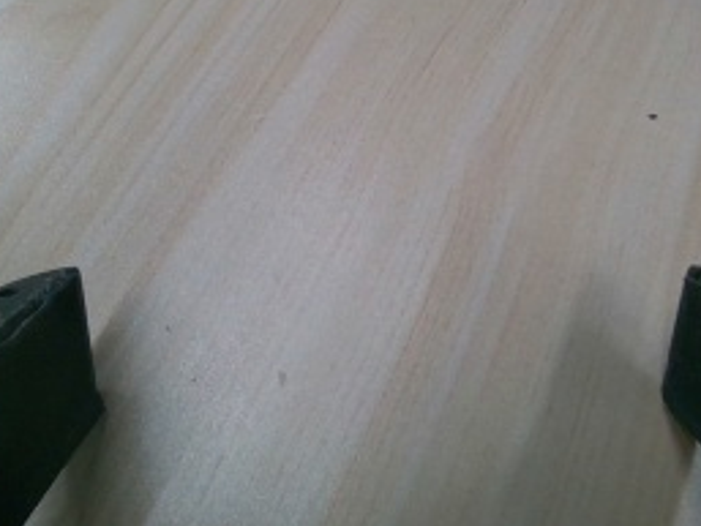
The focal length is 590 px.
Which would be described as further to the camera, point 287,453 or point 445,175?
point 445,175

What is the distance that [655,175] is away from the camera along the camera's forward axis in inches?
4.75

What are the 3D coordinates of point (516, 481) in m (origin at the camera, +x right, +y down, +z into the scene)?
(0.026, 0.034, 0.095)

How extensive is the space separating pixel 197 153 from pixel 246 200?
0.60 inches

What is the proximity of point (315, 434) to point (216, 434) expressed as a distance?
0.02 m

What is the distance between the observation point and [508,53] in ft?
0.44

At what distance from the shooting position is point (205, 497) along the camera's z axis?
0.09m

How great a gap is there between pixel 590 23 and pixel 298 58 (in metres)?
0.07

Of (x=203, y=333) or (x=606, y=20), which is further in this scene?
(x=606, y=20)

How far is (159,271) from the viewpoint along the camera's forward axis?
4.24 inches

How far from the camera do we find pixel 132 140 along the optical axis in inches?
4.72

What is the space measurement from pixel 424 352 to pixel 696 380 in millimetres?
40

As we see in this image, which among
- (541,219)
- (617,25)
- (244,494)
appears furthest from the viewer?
(617,25)

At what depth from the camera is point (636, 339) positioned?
0.11m

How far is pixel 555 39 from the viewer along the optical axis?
0.14 meters

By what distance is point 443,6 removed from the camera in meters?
0.14

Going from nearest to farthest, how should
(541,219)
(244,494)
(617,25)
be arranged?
(244,494), (541,219), (617,25)

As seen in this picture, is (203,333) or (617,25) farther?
(617,25)

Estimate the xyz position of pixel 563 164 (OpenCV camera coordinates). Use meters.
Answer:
(0.043, -0.020, 0.121)

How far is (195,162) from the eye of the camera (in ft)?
0.39

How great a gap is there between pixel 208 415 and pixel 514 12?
0.367 feet

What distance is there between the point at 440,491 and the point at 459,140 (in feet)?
0.22

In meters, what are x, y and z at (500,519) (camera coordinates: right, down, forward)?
(0.023, 0.039, 0.092)
